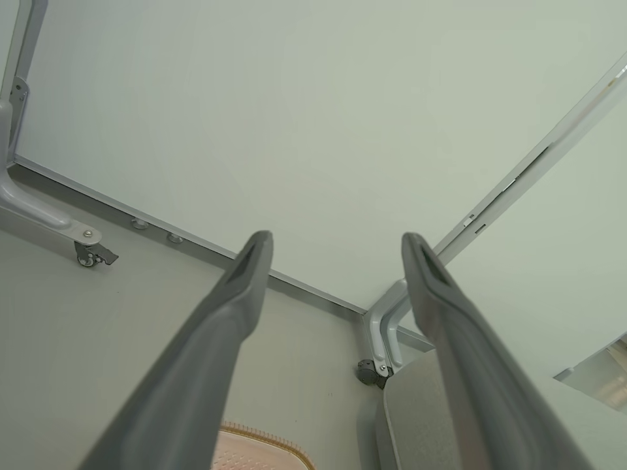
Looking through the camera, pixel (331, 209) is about 77.2cm away.
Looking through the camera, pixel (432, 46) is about 58.6cm away.
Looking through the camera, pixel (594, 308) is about 105.8cm away.
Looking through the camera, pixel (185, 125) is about 63.9cm away.
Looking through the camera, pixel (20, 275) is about 57.1cm away.
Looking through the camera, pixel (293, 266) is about 86.4cm away.
